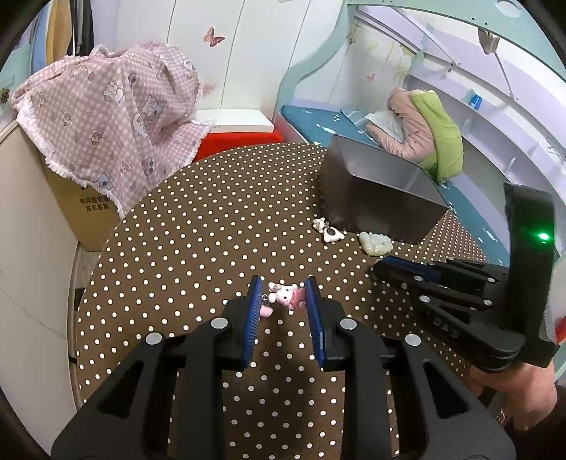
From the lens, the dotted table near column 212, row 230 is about 0.190 m away.
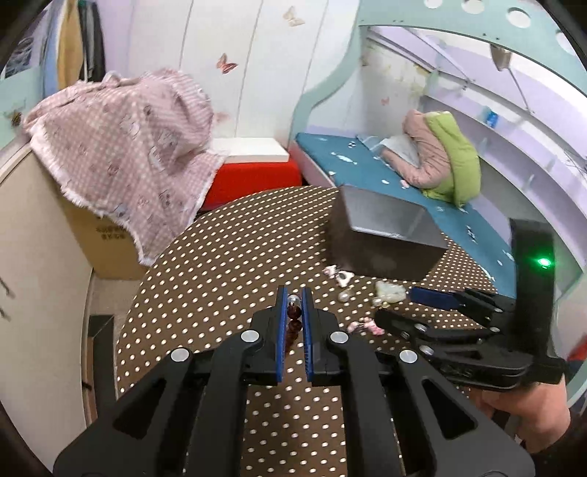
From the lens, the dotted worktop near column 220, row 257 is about 0.246 m away.
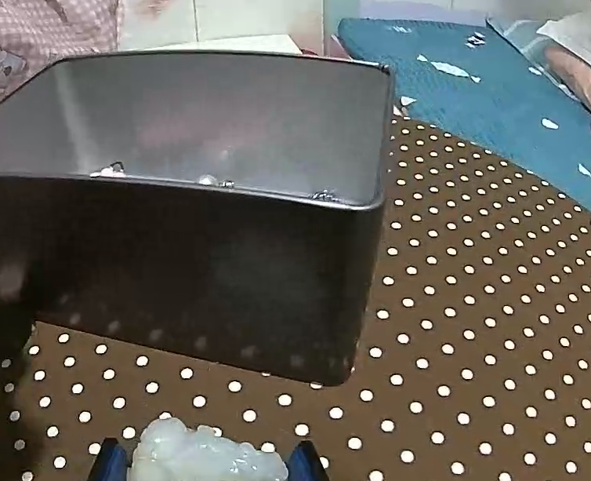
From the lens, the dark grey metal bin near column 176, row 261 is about 0.117 m away.
